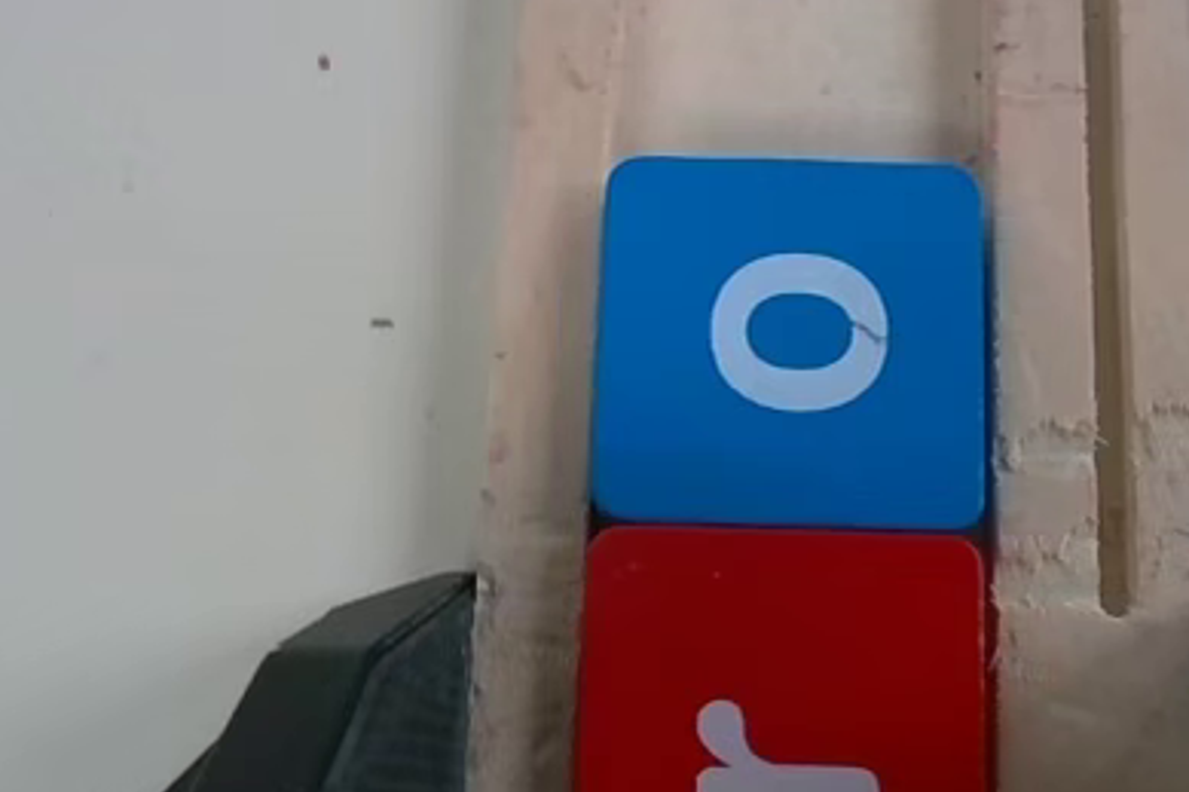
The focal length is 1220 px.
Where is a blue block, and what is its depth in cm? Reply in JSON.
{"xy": [796, 307], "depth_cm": 9.9}
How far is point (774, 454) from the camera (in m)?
0.095
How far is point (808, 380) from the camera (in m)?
0.095
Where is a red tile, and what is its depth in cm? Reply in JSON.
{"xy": [780, 726], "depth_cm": 9.4}
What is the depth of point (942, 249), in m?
0.100
